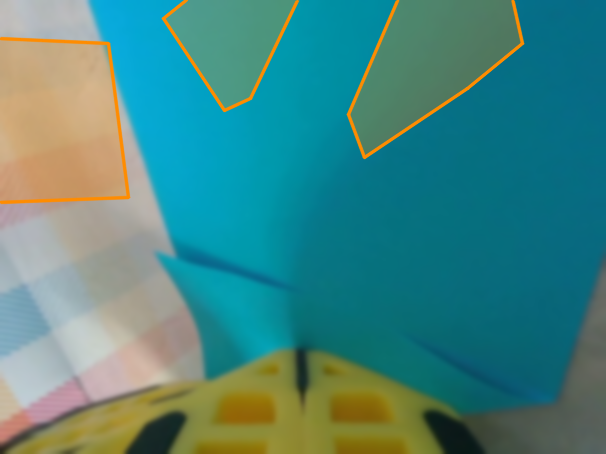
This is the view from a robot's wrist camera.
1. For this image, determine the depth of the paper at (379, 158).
6 cm
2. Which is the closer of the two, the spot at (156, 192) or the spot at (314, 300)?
the spot at (314, 300)
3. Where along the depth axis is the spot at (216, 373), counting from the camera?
13 cm
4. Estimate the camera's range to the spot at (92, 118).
12 cm
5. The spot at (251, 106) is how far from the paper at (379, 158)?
3 cm
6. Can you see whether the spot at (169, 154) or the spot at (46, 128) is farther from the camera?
the spot at (46, 128)
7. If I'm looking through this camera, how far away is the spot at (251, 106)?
7 cm
